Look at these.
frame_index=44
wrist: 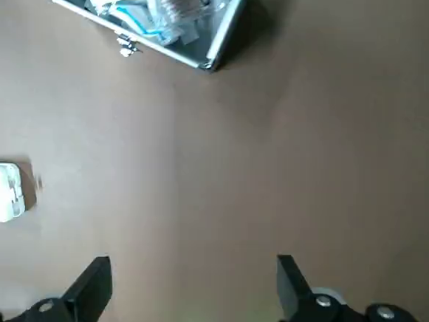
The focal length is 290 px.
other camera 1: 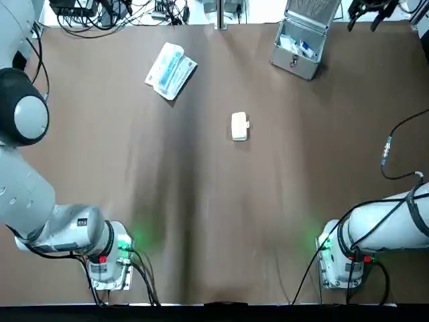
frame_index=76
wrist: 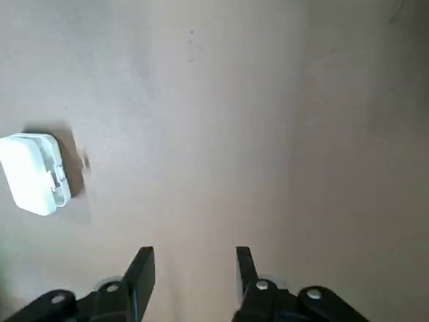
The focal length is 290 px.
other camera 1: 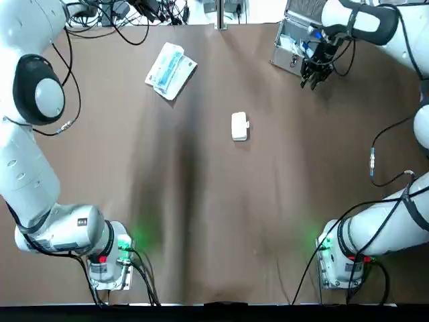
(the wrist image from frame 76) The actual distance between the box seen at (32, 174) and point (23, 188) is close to 33 mm.
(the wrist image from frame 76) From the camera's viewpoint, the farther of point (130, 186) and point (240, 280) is point (130, 186).
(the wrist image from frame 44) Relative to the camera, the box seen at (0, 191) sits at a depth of 535 mm.
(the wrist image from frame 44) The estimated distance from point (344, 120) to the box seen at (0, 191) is 652 mm.
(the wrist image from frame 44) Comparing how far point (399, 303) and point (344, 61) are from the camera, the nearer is point (344, 61).
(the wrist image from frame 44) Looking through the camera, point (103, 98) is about 524 mm away.
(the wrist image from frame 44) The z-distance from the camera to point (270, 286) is 607 mm.
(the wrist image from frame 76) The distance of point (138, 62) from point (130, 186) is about 169 mm.
